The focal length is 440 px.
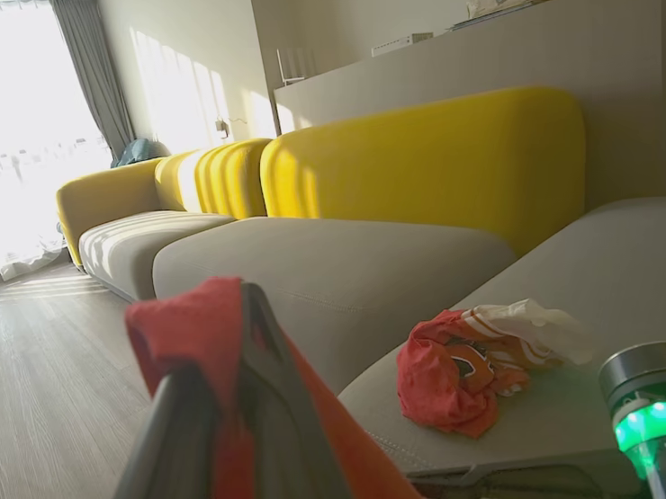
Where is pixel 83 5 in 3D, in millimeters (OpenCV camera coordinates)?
(-2136, -2130, 3411)

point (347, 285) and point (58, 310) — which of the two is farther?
point (58, 310)

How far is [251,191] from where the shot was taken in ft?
6.85

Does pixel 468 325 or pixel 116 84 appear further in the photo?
pixel 116 84

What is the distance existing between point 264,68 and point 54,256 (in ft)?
8.28

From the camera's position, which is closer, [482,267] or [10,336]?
[482,267]

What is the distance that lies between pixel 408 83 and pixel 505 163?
2.025 feet

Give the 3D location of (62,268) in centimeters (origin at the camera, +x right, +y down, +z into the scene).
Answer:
(-218.1, 15.8, 322.8)

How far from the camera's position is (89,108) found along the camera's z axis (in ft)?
11.52

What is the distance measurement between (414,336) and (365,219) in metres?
1.06

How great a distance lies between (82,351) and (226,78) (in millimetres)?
1733

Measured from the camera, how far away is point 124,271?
6.311 feet

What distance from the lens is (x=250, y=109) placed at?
2448 millimetres

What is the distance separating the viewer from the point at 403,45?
178.9 centimetres

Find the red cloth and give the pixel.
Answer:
(184, 328)

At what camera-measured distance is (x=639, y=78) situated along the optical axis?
1.23m

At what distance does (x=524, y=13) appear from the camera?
1331 mm

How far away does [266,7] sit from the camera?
2.27 meters
